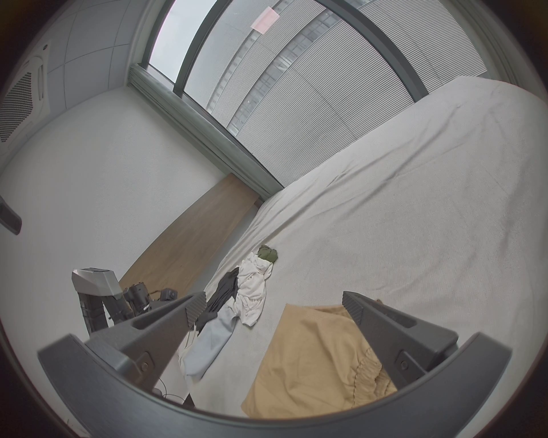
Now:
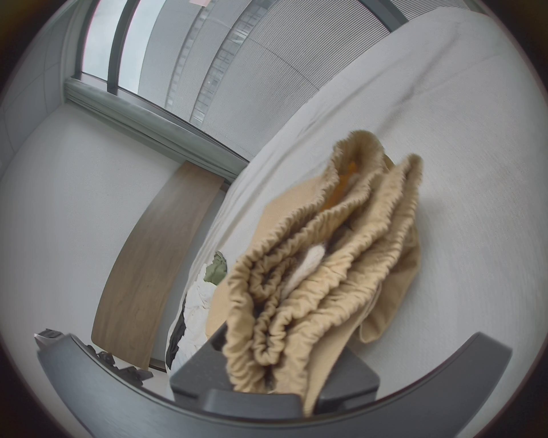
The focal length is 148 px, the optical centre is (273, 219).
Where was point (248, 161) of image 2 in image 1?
[283, 186]
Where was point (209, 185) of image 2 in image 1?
[247, 198]
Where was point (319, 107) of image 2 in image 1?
[348, 162]
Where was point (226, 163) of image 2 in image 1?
[264, 183]
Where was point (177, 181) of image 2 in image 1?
[221, 188]
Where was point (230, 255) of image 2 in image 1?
[279, 245]
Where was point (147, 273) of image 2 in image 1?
[183, 256]
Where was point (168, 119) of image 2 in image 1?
[225, 136]
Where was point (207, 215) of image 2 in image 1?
[241, 222]
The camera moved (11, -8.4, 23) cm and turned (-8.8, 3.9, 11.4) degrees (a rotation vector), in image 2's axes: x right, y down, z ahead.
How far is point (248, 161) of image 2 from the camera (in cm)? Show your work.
Same point in image 1: (283, 186)
Lens distortion: small
With the camera's turn undone = (283, 186) rotated by (8.8, -3.9, -11.4) degrees = (264, 161)
Parallax in x = 264 - 248 = 16 px
Pixels from centre = 264 - 273 = -9 px
Depth = (focal length * move right - pixels from centre * move ahead) / parallax = (148 * 11 - (-9) * 23) / 16 = (1628 - (-207)) / 16 = 1835 / 16 = 114.7 cm
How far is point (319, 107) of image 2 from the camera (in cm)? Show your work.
Same point in image 1: (348, 162)
Lens distortion: too large to triangulate
Depth by eye ≈ 40.0 cm
